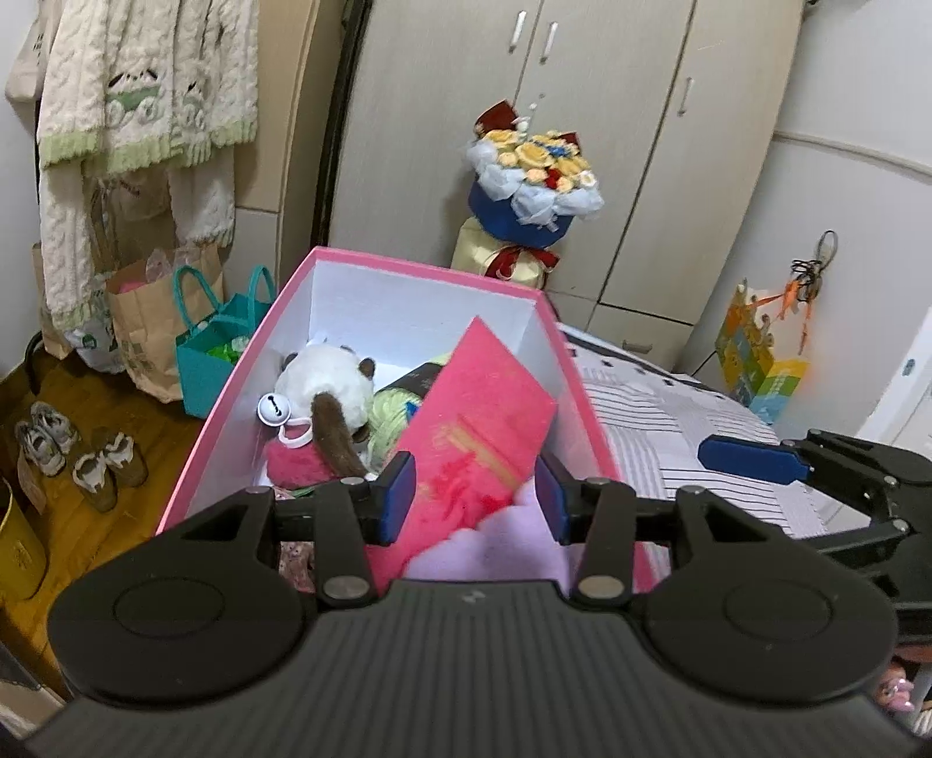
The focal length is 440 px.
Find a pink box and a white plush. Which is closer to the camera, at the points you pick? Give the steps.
Pink box: at (402, 314), depth ~ 38.3 cm
White plush: at (318, 369), depth ~ 27.0 cm
Depths: 27.0 < 38.3
Closer to the camera: white plush
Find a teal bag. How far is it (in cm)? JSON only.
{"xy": [202, 372], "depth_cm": 80.7}
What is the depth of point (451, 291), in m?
0.372
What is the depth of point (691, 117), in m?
0.841
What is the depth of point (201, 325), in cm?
89.5
